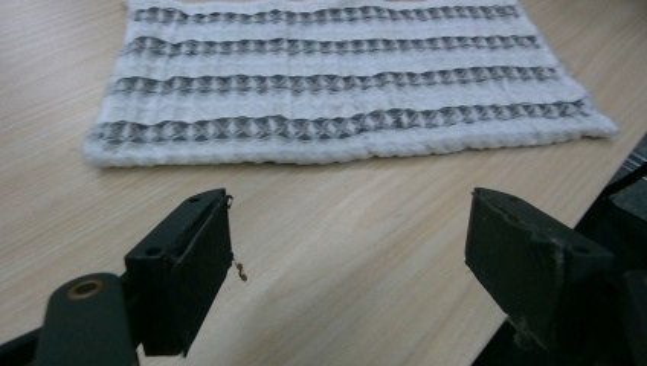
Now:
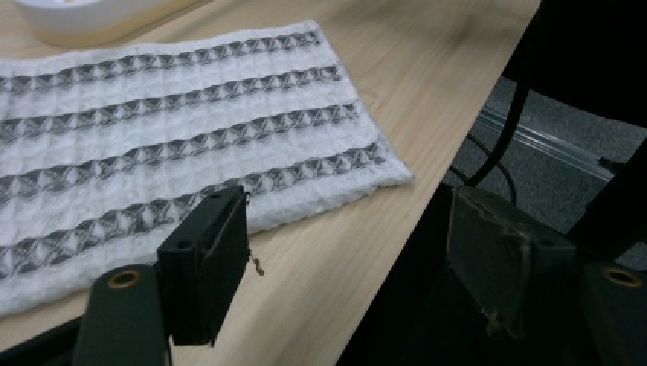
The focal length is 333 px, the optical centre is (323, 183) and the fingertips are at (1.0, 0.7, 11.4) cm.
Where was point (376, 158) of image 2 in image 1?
[580, 112]
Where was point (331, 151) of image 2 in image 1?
[540, 101]
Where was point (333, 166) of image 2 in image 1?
[542, 112]
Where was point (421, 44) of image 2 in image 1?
[612, 29]
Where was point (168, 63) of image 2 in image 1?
[392, 15]
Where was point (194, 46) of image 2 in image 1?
[410, 6]
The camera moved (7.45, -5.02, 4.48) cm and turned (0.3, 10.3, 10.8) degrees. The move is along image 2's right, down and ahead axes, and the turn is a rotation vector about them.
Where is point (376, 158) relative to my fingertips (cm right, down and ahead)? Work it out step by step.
In image 1: (580, 112)
Lens distortion: small
Corrected for the turn = (580, 112) rotated by (-0.3, -10.3, -10.8) degrees = (480, 85)
Disparity in x = 480 - 376 = 104 px
Pixels from centre = 480 - 323 = 157 px
Depth = (focal length × move right - pixels from centre × move ahead) / disparity = (333 × 7.45 - 157 × 4.48) / 104 = (2480.85 - 703.36) / 104 = 1777.49 / 104 = 17.1 cm
Right of the camera = (x - centre x) × depth / focal length = (376 - 323) × 17.1 / 333 = 2.7 cm
Down from the camera = (y - centre y) × depth / focal length = (158 - 183) × 17.1 / 333 = -1.3 cm
Offset = (right, down, depth) - fingertips = (2.7, -1.3, 17.1) - (1.0, 0.7, 11.4) = (1.7, -2.0, 5.7) cm
Between the fingers? no
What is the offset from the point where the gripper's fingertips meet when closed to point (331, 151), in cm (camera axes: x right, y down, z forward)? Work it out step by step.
In image 1: (540, 101)
Lens distortion: small
Corrected for the turn = (540, 101) rotated by (-0.3, -10.3, -10.8) degrees = (446, 80)
Disparity in x = 446 - 331 = 115 px
Pixels from centre = 446 - 323 = 123 px
Depth = (focal length × move right - pixels from centre × move ahead) / disparity = (333 × 7.45 - 123 × 4.48) / 115 = (2480.85 - 551.04) / 115 = 1929.81 / 115 = 16.8 cm
Right of the camera = (x - centre x) × depth / focal length = (331 - 323) × 16.8 / 333 = 0.4 cm
Down from the camera = (y - centre y) × depth / focal length = (151 - 183) × 16.8 / 333 = -1.6 cm
Offset = (right, down, depth) - fingertips = (0.4, -1.6, 16.8) - (1.0, 0.7, 11.4) = (-0.6, -2.3, 5.4) cm
Between the fingers? no
